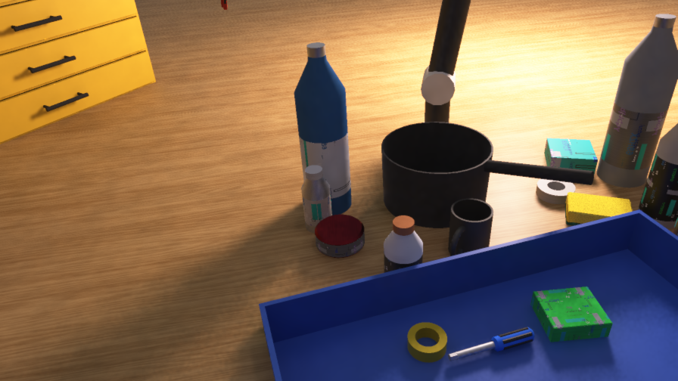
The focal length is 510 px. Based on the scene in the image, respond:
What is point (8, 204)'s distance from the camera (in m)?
1.06

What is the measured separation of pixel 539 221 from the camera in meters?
0.91

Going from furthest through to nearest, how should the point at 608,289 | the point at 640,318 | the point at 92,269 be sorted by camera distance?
1. the point at 92,269
2. the point at 608,289
3. the point at 640,318

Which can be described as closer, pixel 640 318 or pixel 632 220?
pixel 640 318

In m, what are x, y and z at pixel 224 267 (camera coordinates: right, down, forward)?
(-0.191, 0.130, 0.849)

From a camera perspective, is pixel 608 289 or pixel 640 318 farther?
pixel 608 289

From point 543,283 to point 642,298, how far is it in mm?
134

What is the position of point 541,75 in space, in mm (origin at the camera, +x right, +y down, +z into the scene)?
(591, -335, 1484)

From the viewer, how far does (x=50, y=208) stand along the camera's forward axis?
1037 mm

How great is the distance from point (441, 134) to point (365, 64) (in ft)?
2.36

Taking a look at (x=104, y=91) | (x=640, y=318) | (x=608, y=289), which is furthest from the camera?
(x=104, y=91)

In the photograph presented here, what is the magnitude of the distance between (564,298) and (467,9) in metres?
0.58

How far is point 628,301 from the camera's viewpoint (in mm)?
731

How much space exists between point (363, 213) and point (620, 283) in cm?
43.4

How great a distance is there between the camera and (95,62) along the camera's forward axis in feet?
4.74

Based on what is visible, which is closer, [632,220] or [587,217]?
[632,220]

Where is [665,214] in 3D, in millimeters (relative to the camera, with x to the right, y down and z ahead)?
(548, 40, 853)

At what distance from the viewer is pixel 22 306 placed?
79.9cm

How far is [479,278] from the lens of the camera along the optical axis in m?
0.76

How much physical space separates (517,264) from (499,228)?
13.5 centimetres

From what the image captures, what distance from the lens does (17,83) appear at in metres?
1.29

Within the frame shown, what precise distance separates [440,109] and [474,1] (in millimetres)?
1402

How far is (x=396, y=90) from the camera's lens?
145.7 centimetres
